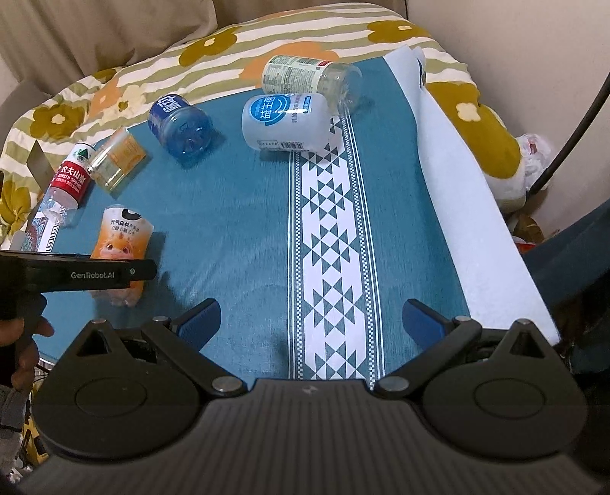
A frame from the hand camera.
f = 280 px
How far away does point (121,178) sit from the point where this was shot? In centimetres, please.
31.6 centimetres
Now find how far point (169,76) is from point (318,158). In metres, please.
0.950 metres
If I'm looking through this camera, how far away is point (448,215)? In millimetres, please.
176 millimetres
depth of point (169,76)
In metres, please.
0.861 metres
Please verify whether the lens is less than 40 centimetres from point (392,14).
no
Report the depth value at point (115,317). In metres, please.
0.232 metres
